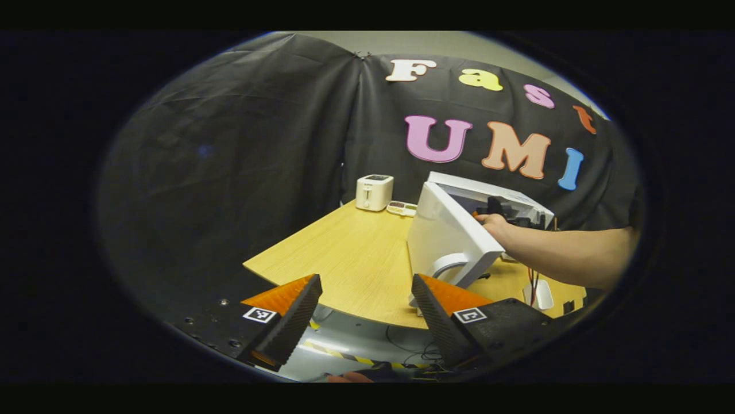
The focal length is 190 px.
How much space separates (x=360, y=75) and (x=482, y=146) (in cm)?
76.1

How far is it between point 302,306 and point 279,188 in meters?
0.685

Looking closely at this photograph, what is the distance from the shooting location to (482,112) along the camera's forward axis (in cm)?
61.3

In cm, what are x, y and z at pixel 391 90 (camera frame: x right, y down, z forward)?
(11.9, -67.7, 73.0)

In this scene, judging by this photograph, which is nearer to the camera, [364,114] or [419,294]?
[419,294]

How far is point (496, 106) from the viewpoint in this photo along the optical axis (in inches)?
22.28

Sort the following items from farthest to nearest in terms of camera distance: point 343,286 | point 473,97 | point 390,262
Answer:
point 473,97, point 390,262, point 343,286

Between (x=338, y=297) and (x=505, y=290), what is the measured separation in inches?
17.08

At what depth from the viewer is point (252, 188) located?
22.47 inches

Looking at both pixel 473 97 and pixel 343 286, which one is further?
pixel 473 97

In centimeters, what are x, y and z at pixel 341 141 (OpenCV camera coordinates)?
(-13.5, -40.6, 88.4)

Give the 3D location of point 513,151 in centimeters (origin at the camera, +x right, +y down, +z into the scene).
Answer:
(67.8, -31.0, 61.3)

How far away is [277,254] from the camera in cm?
44.8

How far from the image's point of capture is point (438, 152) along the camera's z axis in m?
0.778

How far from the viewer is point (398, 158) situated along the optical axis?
0.866m

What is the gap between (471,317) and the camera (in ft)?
0.213

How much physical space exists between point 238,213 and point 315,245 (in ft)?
1.077

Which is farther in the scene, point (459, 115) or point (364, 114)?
point (364, 114)

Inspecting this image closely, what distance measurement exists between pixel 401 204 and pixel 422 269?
0.533 metres

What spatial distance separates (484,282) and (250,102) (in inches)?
37.88

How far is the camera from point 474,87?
568 mm

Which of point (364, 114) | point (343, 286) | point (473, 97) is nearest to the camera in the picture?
point (343, 286)

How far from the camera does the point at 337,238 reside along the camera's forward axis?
571mm
